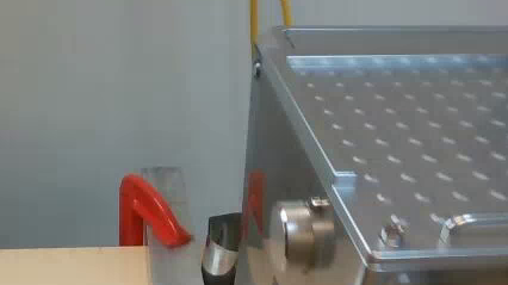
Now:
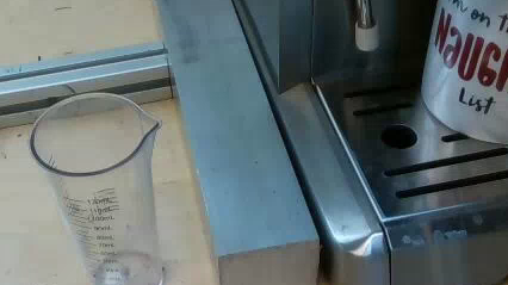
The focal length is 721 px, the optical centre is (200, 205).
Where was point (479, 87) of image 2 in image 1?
out of view
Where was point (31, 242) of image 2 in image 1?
out of view
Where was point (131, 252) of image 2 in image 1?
out of view
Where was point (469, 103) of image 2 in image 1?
out of view
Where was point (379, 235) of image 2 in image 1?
out of view
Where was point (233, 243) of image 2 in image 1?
out of view
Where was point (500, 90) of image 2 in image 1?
out of view
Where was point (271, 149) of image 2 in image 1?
out of view
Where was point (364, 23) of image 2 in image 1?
out of view
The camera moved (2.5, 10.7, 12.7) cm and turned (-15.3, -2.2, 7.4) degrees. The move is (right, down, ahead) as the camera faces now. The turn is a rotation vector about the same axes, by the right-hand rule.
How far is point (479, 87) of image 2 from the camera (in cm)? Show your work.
Same point in image 1: out of view, so can't triangulate
Estimated depth ≈ 35.7 cm
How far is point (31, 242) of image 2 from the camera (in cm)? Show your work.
Same point in image 1: out of view, so can't triangulate
Estimated depth ≈ 42.9 cm
